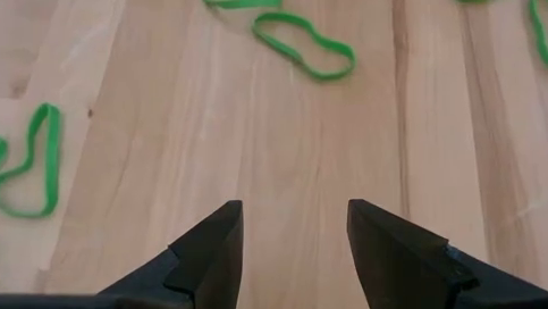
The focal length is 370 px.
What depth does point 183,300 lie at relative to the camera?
0.180 feet

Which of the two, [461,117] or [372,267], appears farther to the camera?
[461,117]

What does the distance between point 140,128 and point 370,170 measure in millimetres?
139

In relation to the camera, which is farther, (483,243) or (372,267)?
(483,243)

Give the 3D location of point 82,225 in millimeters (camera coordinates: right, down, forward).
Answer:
(-104, 39, 195)

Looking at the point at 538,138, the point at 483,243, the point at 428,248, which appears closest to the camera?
the point at 428,248

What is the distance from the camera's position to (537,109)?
239 millimetres

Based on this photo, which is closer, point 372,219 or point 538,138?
point 372,219

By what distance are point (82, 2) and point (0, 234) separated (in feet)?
0.524

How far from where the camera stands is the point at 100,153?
0.690 feet

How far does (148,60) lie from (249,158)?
94 millimetres

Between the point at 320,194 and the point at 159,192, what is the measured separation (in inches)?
3.57

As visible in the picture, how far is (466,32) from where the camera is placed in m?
0.258

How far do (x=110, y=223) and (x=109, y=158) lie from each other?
3.8 cm

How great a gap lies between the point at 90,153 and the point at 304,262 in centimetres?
13.7

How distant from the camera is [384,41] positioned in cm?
25.1

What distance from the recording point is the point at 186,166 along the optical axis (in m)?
0.211

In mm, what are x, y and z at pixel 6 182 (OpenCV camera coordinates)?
(-152, 16, 200)

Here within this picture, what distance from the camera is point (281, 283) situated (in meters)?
0.191

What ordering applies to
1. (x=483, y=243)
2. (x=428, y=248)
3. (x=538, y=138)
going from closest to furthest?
(x=428, y=248) < (x=483, y=243) < (x=538, y=138)

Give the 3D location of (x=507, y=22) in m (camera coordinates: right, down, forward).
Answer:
(0.164, -0.093, 0.264)

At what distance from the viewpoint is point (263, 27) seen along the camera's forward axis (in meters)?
0.249

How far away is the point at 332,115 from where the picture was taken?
0.228 m
